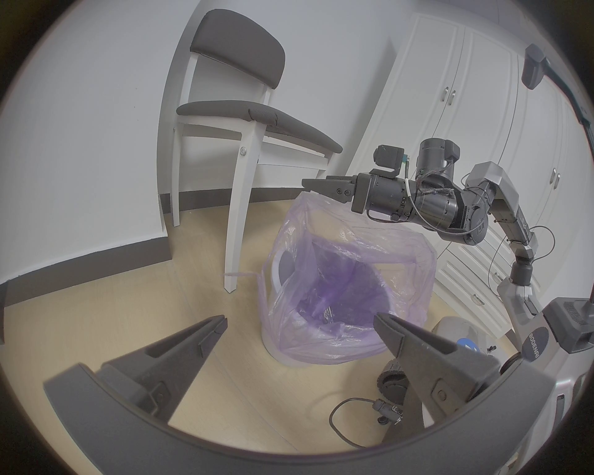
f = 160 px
camera distance: the surface at (x=238, y=160) less than the surface at (x=398, y=129)? (Y/N) Answer: Y
camera distance: the surface at (x=289, y=99) less than the surface at (x=393, y=144)? (Y/N) Answer: Y
camera distance: the surface at (x=277, y=124) less than the surface at (x=157, y=210)? (Y/N) Answer: Y
does the camera sit more than 4.7 inches from the surface at (x=401, y=330)
(Y/N) Answer: N
